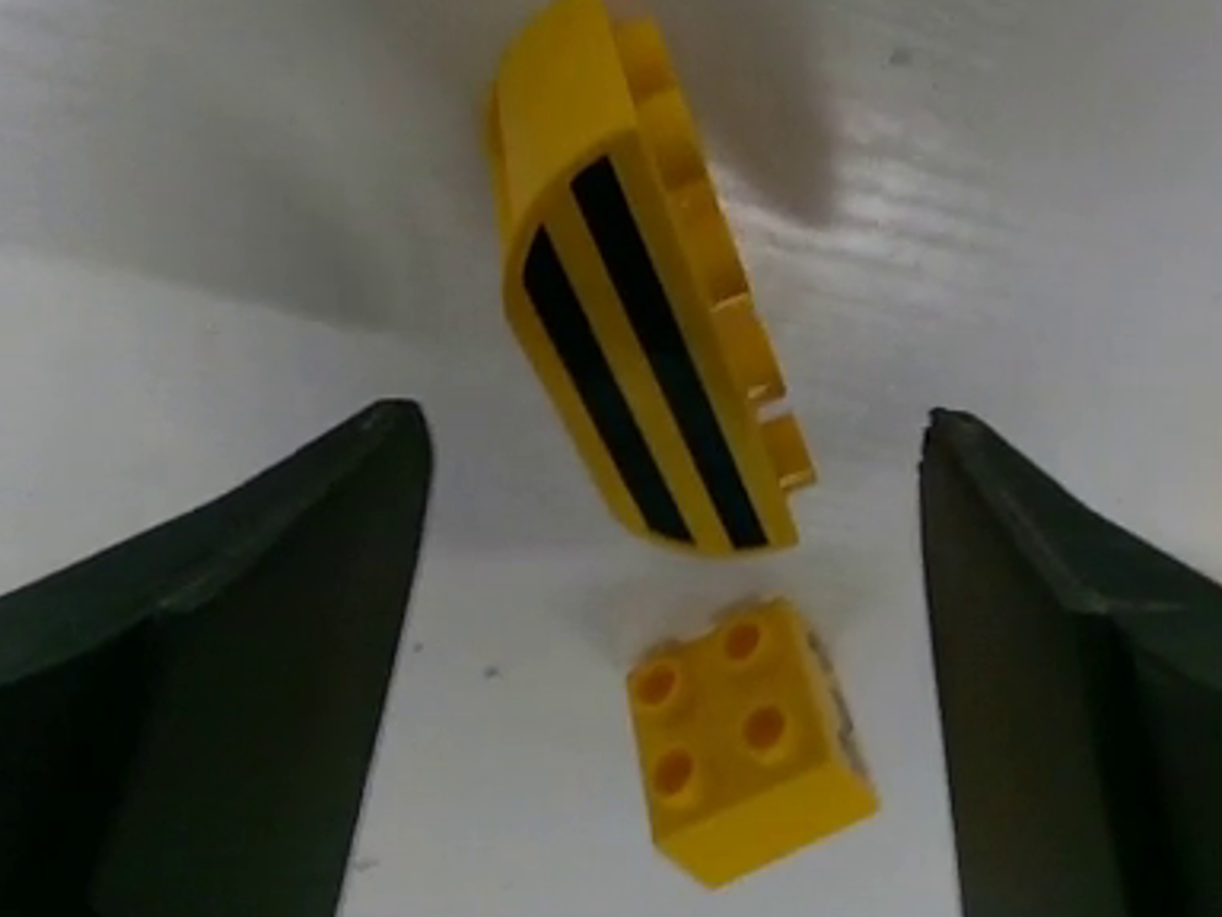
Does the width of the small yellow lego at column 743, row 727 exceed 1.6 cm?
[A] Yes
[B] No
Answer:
A
